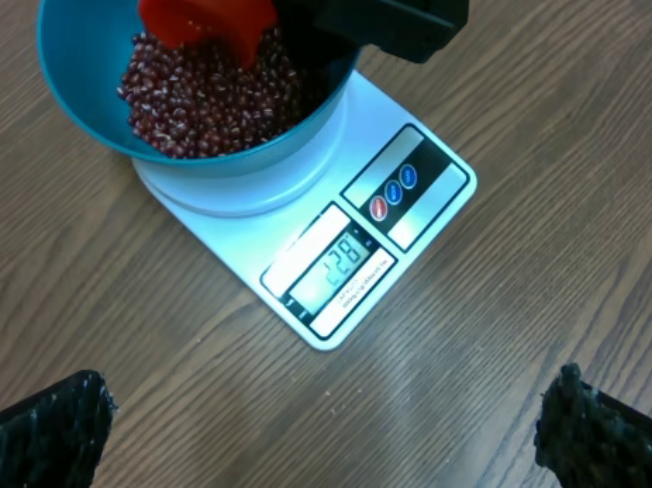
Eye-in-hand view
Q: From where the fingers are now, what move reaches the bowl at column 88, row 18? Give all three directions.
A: Left 5.4 inches / up 2.8 inches / forward 8.4 inches.
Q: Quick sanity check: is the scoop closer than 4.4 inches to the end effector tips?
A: No.
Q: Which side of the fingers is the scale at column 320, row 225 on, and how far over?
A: Left 0.3 inches.
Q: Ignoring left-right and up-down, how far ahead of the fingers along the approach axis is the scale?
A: 7.3 inches.
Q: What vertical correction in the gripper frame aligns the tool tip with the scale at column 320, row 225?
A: Down 1.8 inches.
